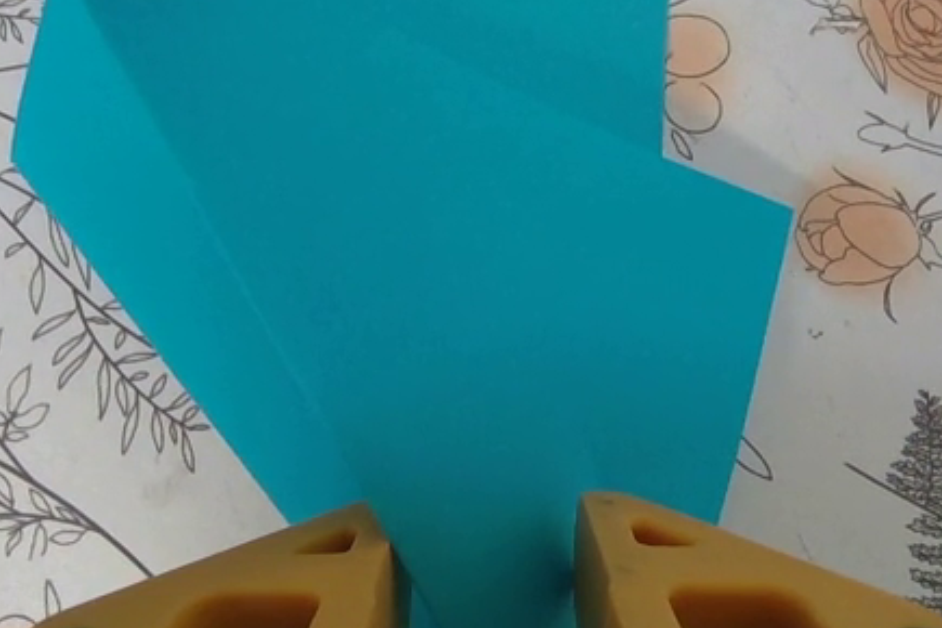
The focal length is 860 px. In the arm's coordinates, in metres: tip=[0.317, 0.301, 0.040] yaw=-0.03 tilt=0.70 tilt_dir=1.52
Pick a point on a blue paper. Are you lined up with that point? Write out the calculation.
Blue paper: at (468, 46)
Spot straight below the gripper: (492, 541)
Gap right in the picture ≈ -0.002 m
Gap up in the picture ≈ 0.060 m
Picture right, in the arm's axes = (cos(yaw), sin(yaw)) = (cos(-0.03), sin(-0.03)) = (1.000, -0.030)
Picture up, in the arm's axes = (-sin(yaw), cos(yaw)) = (0.030, 1.000)
Move = gap right × picture right + gap up × picture up = -0.002 × (1.000, -0.030) + 0.060 × (0.030, 1.000) = (0.000, 0.060) m
Goal = tip + move = (0.317, 0.301) + (0.000, 0.060) = (0.317, 0.361) m
Length of the move = √(0.000² + 0.060²) = 0.060 m
Lined up (within 0.02 m)? 0.060 ≥ 0.02, so no
